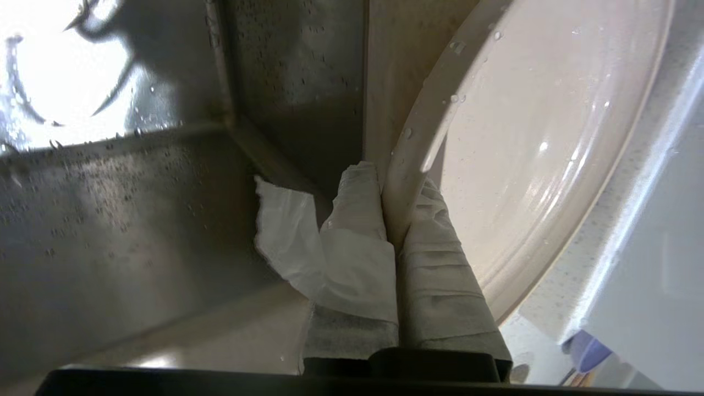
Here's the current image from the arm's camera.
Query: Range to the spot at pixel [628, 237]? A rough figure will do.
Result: 9 inches, roughly.
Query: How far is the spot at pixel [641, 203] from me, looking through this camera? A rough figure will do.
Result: The camera is 9 inches from the spot at pixel [641, 203].
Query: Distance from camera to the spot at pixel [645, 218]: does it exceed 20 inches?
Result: No.
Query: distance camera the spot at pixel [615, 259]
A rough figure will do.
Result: It's roughly 10 inches from the lens.
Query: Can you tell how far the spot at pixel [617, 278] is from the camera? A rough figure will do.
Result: I'd say 10 inches.
